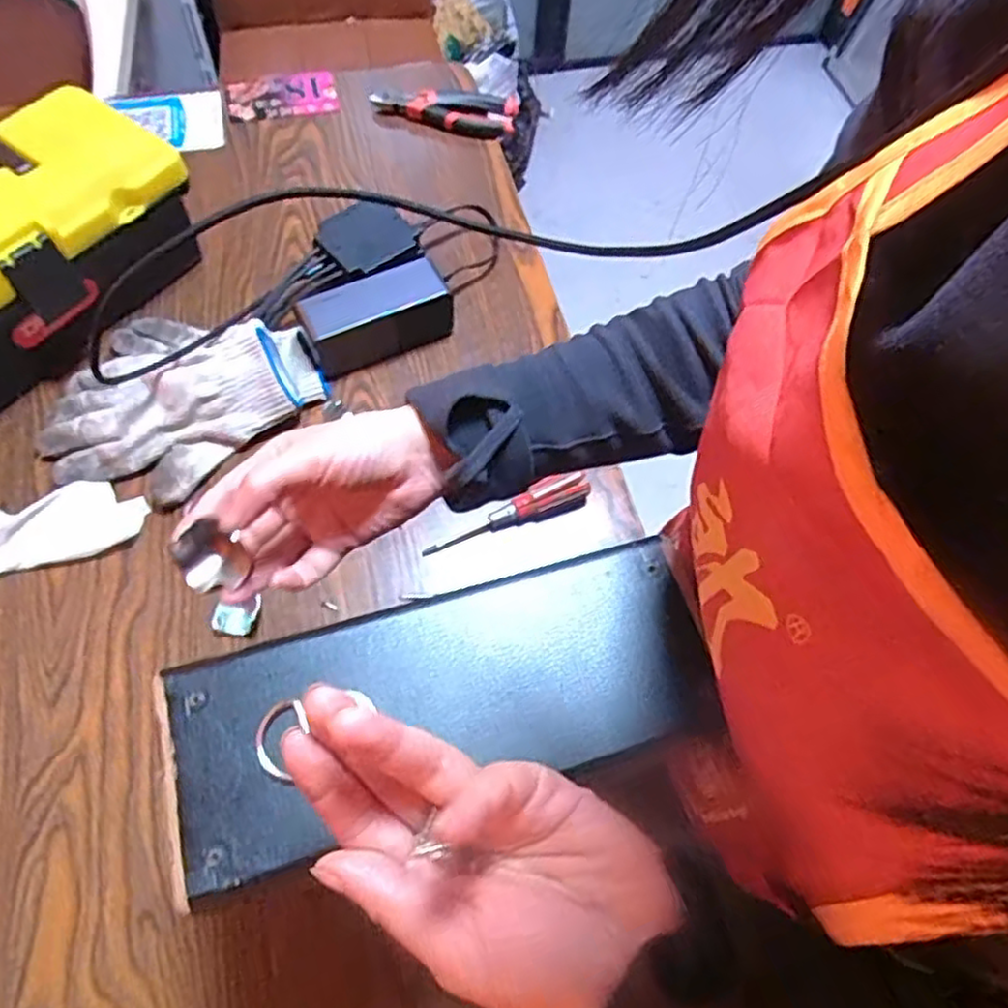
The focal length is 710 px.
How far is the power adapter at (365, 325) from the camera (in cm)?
60.9
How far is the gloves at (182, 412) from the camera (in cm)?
57.4
